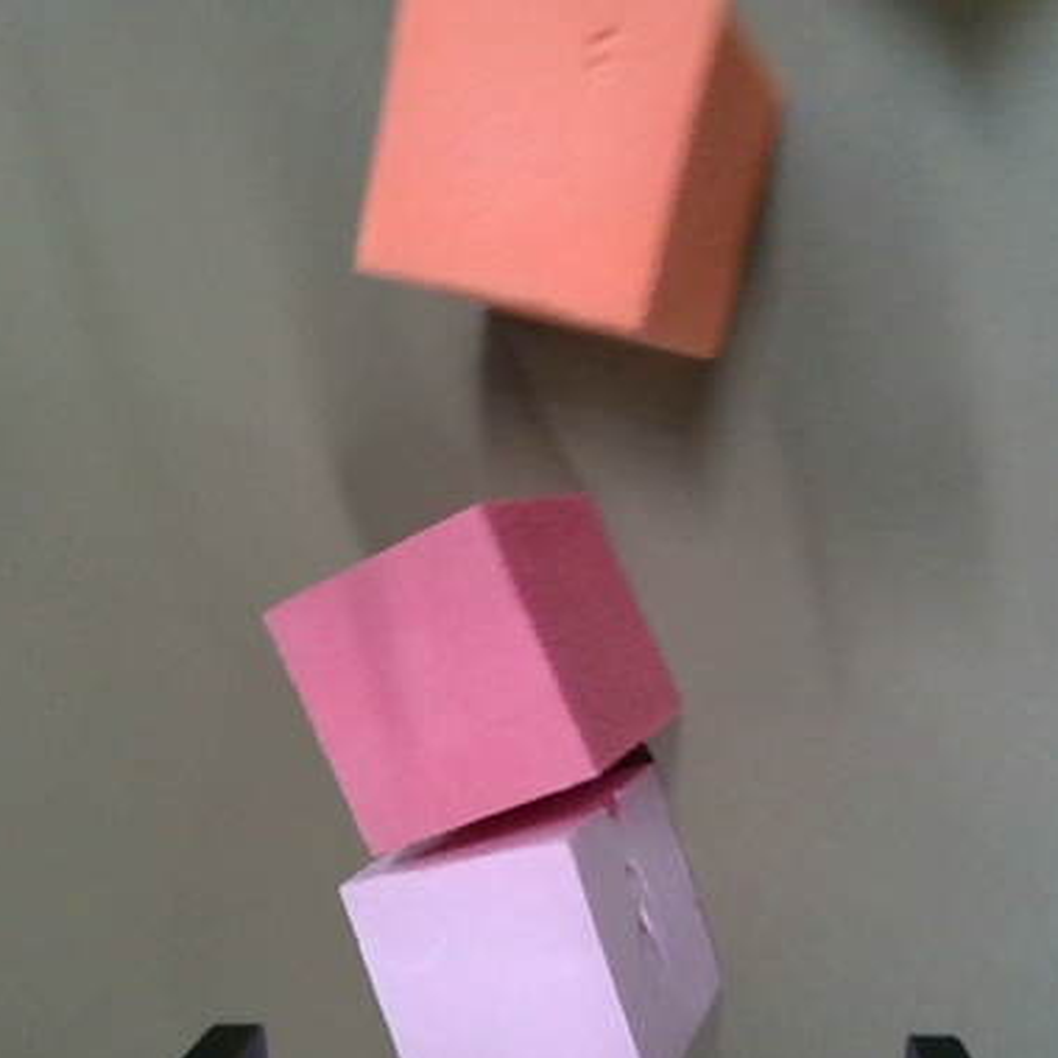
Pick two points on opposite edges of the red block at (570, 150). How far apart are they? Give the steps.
Actual size ≈ 8.3 cm
Endpoints: (382, 113), (763, 189)
Size in the image = √((763 − 382)² + (189 − 113)²) = 389 px
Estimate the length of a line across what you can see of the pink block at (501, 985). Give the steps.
Actual size ≈ 7.8 cm
Endpoints: (390, 1024), (698, 916)
Size in the image = √((698 − 390)² + (1024 − 916)²) = 326 px
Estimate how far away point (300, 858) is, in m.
0.317
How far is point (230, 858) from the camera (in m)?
0.325
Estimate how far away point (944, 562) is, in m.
0.248
